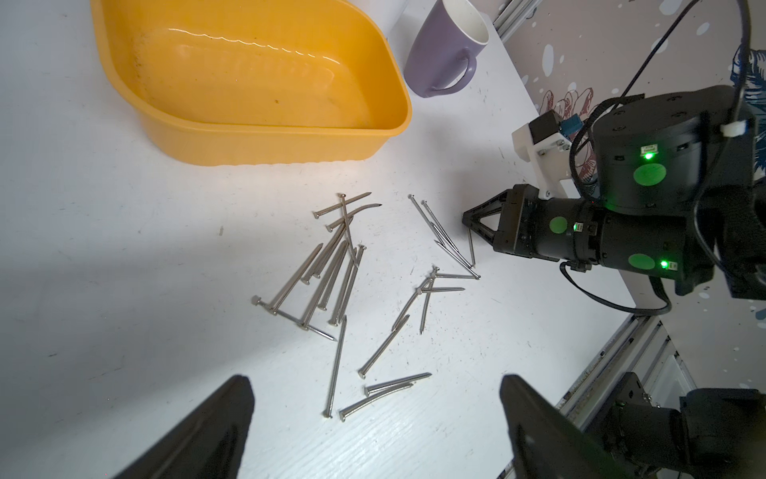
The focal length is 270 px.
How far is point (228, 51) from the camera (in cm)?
27.3
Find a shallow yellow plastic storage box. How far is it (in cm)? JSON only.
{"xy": [251, 82], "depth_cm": 27.6}
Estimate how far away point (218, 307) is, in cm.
20.1
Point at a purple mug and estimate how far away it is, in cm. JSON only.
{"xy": [453, 35], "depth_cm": 33.1}
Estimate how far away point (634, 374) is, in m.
0.430
